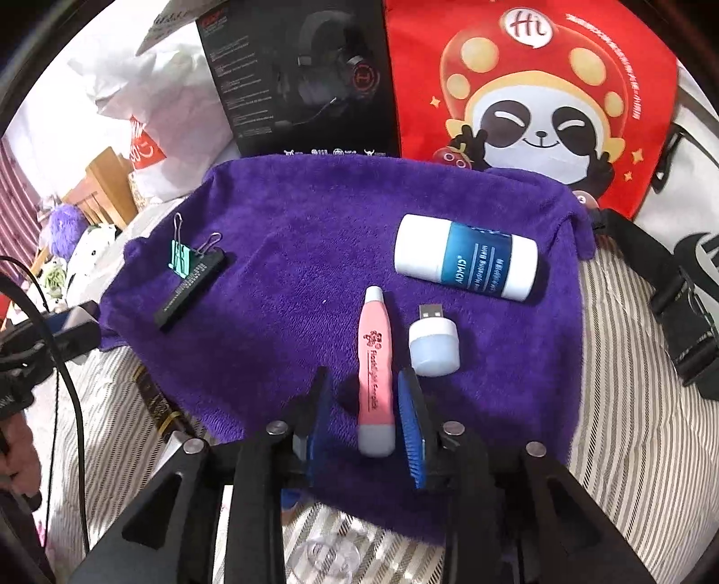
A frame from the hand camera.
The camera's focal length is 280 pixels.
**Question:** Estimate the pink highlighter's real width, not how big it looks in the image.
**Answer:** approx. 0.014 m

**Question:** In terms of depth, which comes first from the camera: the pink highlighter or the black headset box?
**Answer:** the pink highlighter

